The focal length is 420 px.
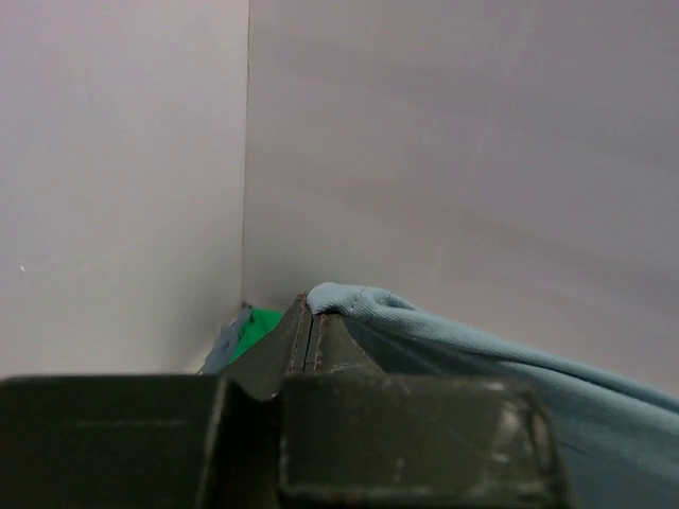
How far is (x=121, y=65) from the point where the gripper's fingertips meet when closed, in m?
0.427

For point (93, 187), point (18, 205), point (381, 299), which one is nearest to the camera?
point (381, 299)

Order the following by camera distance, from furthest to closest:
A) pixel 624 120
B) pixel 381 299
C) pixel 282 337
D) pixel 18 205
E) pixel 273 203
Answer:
pixel 273 203, pixel 624 120, pixel 18 205, pixel 381 299, pixel 282 337

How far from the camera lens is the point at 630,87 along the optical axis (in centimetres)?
49.3

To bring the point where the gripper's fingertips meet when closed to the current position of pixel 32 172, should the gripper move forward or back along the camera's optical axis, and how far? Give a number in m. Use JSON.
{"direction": "forward", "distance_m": 0.240}

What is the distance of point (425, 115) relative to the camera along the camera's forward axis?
602 mm

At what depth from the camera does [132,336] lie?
61.7cm

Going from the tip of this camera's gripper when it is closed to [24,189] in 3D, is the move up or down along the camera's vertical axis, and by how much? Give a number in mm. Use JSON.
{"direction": "up", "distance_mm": 82}

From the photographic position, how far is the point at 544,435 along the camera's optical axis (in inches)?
1.27

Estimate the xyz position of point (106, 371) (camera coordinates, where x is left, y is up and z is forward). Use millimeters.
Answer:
(321, -162, 591)

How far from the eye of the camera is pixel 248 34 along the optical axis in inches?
24.95

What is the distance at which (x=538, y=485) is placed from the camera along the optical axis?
0.097 feet

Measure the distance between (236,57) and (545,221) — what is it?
52.1 centimetres

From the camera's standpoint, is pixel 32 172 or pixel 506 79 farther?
pixel 506 79

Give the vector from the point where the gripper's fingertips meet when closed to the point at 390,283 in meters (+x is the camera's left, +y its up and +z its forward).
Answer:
(-0.116, -0.030, 0.624)

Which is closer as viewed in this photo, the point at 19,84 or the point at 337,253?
the point at 19,84

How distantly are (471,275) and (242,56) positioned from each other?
0.508m

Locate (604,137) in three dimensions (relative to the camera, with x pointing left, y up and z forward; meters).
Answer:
(-0.350, 0.156, 0.529)

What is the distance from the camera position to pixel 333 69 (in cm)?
61.8

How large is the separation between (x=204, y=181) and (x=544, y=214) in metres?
0.518

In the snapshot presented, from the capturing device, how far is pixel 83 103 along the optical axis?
1.356ft

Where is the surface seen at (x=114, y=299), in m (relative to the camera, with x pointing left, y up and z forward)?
(0.290, -0.055, 0.553)

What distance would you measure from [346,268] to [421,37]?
41.0cm

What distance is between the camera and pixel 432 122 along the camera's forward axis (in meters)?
0.604

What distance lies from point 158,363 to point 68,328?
232 mm

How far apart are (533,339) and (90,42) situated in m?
0.749
